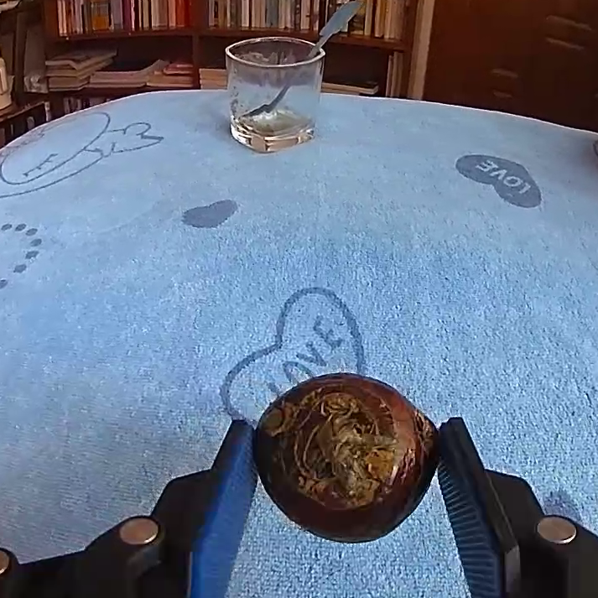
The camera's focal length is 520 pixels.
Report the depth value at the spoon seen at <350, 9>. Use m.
0.310 m
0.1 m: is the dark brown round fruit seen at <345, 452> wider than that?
Nope
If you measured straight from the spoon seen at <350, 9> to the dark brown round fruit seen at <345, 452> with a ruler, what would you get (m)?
0.306 m
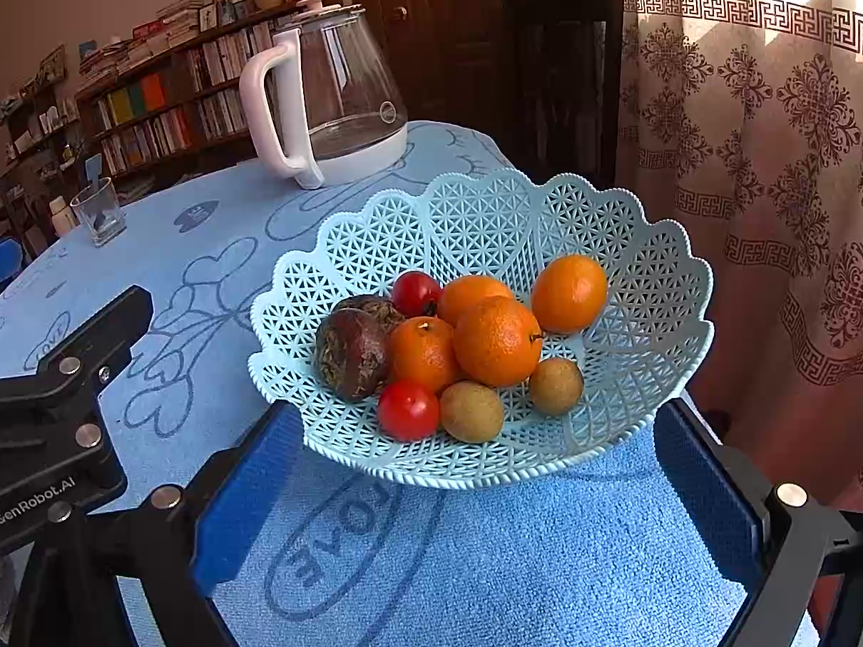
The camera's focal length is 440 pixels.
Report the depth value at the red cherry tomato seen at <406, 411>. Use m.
0.167 m
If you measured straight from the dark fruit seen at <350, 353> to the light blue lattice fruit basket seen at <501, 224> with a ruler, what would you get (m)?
0.144 m
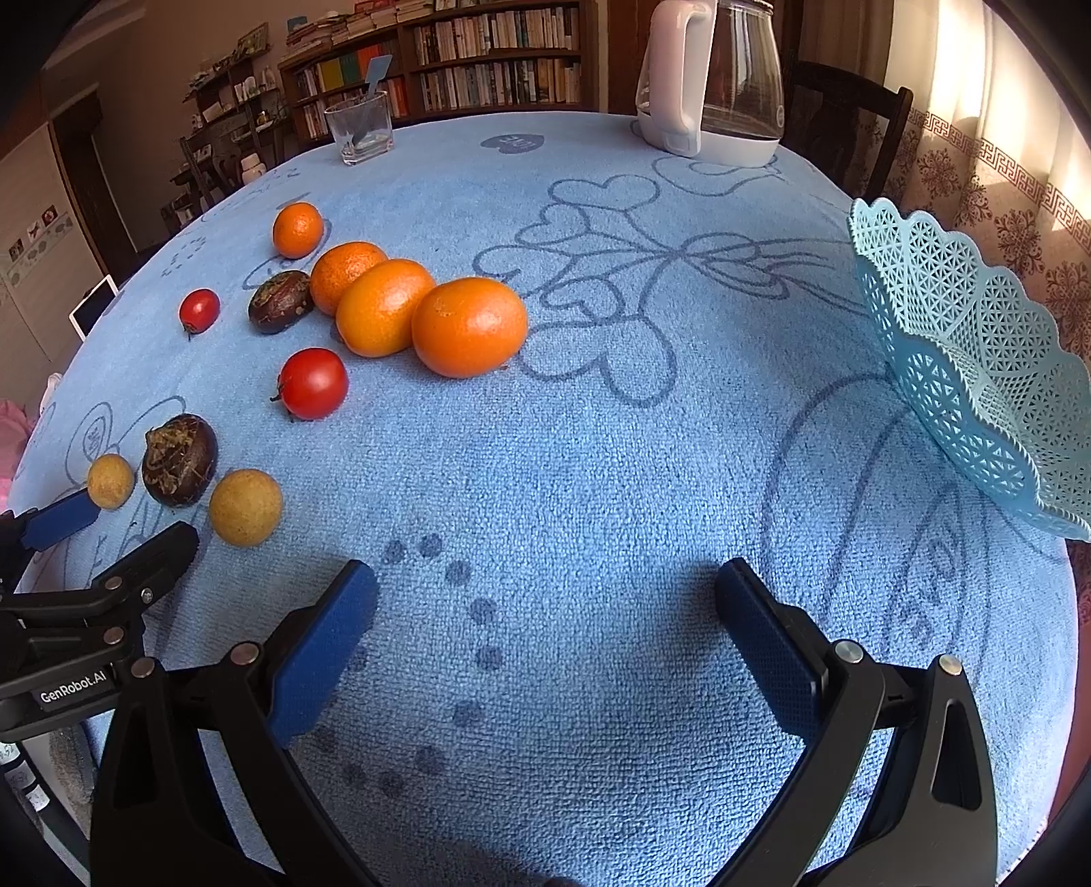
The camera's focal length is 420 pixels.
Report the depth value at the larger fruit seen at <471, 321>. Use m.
0.133 m
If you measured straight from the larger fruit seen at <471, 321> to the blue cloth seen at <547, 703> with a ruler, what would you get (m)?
0.115 m
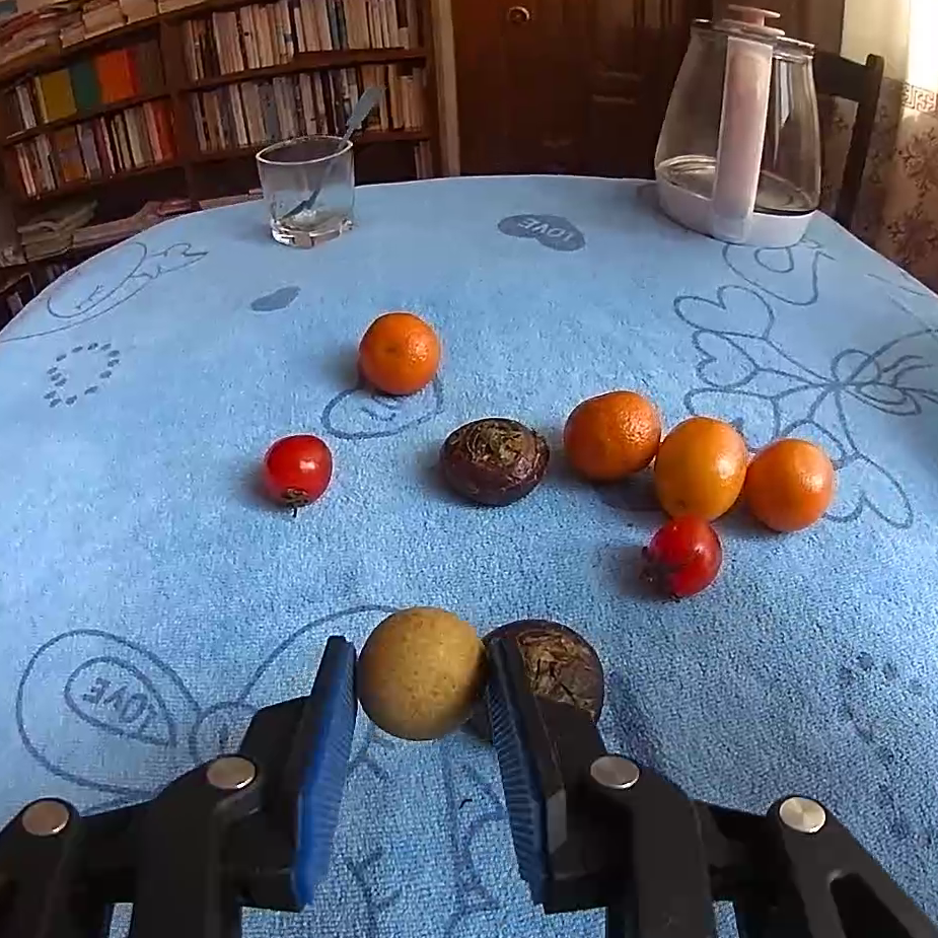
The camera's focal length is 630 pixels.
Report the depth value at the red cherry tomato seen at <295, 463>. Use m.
0.239 m
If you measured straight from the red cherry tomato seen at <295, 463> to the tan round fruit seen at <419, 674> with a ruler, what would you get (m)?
0.145 m
